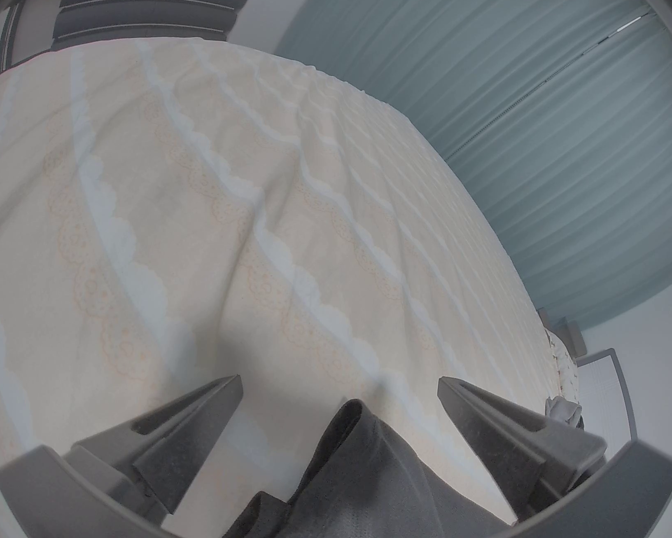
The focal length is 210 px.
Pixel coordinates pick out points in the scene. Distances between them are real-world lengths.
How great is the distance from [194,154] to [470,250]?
1.518 ft

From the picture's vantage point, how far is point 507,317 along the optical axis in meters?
0.388

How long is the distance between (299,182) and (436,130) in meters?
1.473

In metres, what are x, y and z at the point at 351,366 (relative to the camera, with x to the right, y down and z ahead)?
(0.009, 0.056, 0.116)

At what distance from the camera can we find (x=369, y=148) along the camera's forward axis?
0.304 m

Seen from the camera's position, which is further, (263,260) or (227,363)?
(263,260)

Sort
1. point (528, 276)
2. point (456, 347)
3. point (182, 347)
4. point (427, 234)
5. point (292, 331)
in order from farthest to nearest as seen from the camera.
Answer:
point (528, 276), point (427, 234), point (456, 347), point (292, 331), point (182, 347)

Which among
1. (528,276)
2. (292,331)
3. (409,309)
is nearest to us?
(292,331)

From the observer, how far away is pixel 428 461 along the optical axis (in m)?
0.112

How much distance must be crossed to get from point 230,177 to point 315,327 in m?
0.109

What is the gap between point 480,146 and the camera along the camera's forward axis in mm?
1070

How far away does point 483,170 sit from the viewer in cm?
112.9

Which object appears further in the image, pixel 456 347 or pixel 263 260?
pixel 456 347

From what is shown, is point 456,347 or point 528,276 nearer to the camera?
point 456,347

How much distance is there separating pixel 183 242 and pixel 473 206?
0.971 m

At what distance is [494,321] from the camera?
0.311 metres

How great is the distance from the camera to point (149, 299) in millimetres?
71

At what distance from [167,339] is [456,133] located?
5.256 ft

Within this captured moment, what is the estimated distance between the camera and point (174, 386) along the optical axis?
0.206 ft

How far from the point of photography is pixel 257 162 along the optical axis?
14.7 cm

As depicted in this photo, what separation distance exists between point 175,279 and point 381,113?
0.704 metres

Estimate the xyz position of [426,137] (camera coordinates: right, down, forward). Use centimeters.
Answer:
(59.6, -87.5, 122.4)

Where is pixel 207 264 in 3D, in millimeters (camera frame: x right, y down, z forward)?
(-61, -3, 92)
